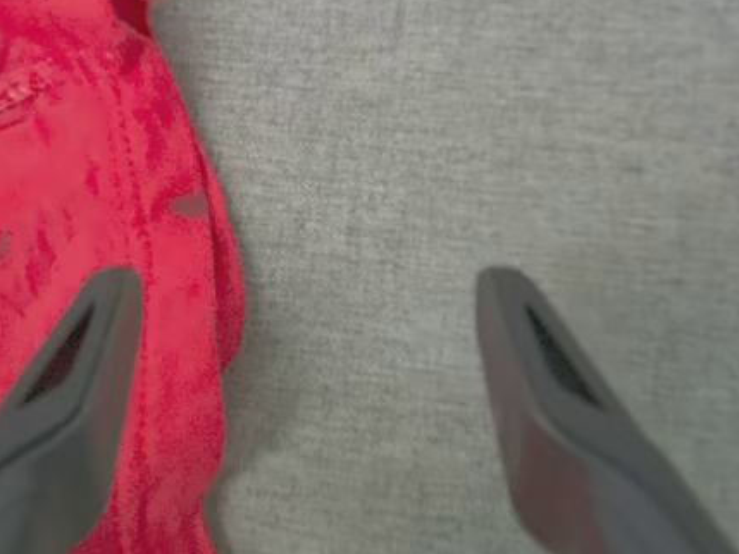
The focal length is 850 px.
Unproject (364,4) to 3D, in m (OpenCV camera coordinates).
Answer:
(-0.001, -0.054, 0.164)

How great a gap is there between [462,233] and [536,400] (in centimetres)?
7.2

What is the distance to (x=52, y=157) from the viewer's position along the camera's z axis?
6.45 inches

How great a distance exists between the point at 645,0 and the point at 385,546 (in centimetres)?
11.1

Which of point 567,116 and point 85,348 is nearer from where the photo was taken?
point 85,348

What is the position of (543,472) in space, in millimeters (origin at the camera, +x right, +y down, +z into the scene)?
(17, 19, 86)

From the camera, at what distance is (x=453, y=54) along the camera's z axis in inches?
6.33

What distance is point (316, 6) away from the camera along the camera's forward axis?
165mm

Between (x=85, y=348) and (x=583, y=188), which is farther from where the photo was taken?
(x=583, y=188)

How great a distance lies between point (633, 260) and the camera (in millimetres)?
153

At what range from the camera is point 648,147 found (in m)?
0.156

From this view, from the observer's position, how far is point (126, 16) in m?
0.160

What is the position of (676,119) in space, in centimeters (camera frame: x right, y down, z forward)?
(5.5, -2.9, 15.6)

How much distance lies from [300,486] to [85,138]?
0.079 metres

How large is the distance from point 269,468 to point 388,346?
3.1cm

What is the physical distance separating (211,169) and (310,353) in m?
0.041

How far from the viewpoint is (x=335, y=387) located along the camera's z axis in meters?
0.155

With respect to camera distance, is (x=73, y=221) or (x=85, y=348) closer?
(x=85, y=348)

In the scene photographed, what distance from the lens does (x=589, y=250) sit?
154 mm

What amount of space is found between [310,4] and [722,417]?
0.351 ft

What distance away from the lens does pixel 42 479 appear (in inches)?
2.97
